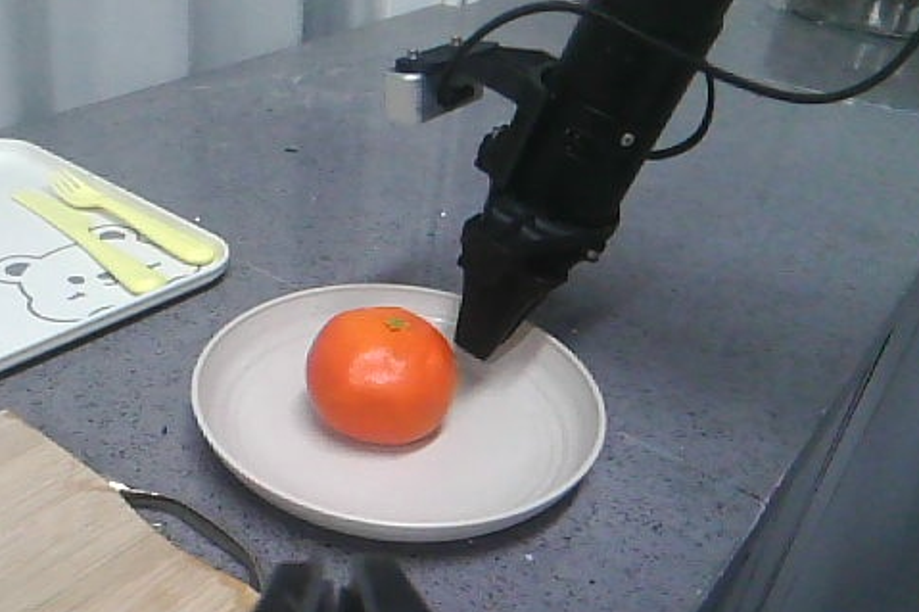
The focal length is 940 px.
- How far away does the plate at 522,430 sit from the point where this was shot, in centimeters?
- Close to 47.3 cm.
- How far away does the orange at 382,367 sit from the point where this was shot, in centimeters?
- Close to 42.7 cm.
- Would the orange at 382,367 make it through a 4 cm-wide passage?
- No.
